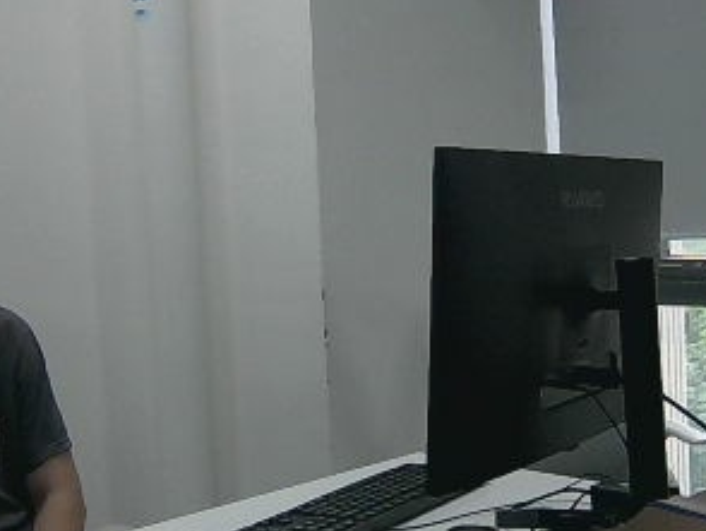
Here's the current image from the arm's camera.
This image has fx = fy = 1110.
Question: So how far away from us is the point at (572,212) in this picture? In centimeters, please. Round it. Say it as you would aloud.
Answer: one hundred seventeen centimetres

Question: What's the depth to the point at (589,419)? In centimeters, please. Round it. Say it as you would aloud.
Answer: one hundred twenty-two centimetres

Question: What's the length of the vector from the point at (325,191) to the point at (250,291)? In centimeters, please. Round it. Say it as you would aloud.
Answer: thirty centimetres

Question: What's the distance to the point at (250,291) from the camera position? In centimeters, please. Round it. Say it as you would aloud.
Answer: two hundred fifty centimetres

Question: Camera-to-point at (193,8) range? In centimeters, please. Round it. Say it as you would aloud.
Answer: two hundred fifty-eight centimetres

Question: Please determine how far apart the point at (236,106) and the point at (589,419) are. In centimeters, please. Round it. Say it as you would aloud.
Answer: one hundred forty-eight centimetres

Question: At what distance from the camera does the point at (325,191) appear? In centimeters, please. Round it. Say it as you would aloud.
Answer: two hundred thirty-eight centimetres

